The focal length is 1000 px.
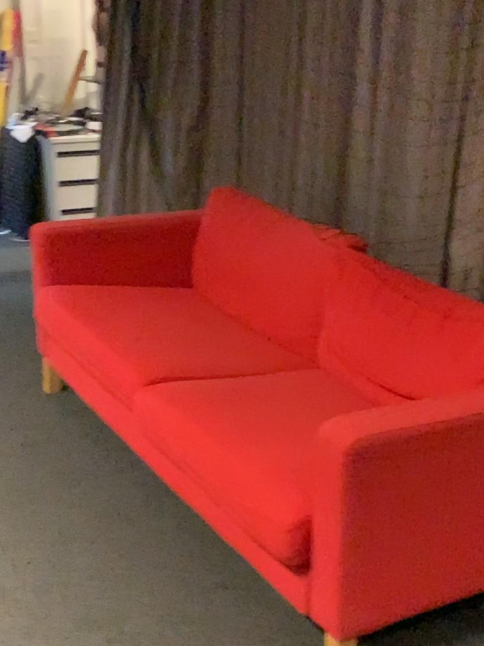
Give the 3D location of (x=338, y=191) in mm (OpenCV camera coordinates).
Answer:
(370, -504, 3865)

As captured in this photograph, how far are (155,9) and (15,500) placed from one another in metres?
2.63

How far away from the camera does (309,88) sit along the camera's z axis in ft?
12.9

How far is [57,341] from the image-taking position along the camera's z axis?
11.7 feet

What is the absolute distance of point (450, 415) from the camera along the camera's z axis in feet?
6.72

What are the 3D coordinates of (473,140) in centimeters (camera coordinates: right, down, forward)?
(70, -55, 302)

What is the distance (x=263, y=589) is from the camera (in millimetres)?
2584

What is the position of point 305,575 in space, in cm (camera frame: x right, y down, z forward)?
(14, 56, 217)

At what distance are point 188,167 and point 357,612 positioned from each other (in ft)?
9.72

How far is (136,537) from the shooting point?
280 cm

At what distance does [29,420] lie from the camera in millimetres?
3557

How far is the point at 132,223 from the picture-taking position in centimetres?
378

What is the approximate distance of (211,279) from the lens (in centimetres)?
367

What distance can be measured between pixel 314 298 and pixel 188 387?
579 mm

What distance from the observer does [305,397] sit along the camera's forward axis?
2.74m
